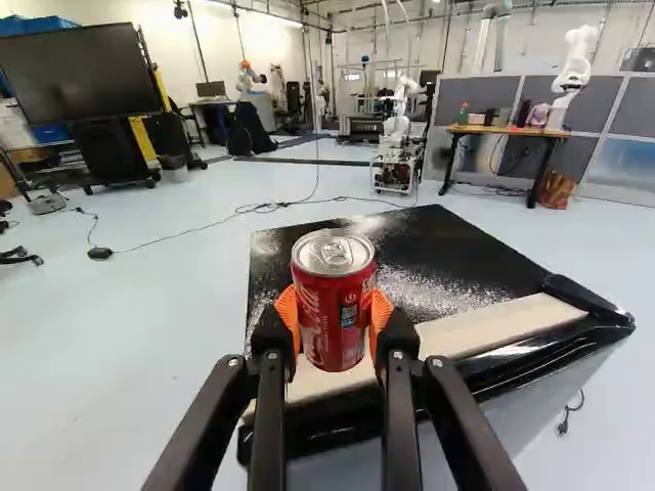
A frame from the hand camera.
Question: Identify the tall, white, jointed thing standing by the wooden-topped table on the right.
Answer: It appears to be a robot arm.

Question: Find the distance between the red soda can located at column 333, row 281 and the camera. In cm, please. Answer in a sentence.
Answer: The depth of the red soda can located at column 333, row 281 is 15 centimetres.

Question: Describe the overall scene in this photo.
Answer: A gripper with orange fingertips holds a drink can above a glossy black surface in a bright workshop or lab with a pale floor. White robot arms, a large dark screen on a stand and a wooden-topped table stand in the background. Cables run across the floor.

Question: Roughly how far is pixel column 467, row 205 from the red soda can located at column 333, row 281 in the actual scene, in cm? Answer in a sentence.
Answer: The segment joining pixel column 467, row 205 and the red soda can located at column 333, row 281 has a length of 295 centimetres.

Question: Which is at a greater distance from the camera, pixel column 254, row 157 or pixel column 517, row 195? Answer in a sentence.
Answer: For pixel column 254, row 157 versus pixel column 517, row 195, the deeper object is pixel column 254, row 157.

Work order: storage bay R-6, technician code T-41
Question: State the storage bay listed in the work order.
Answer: R-6

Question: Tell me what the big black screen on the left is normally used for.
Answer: It is normally used for displaying images, video or information.

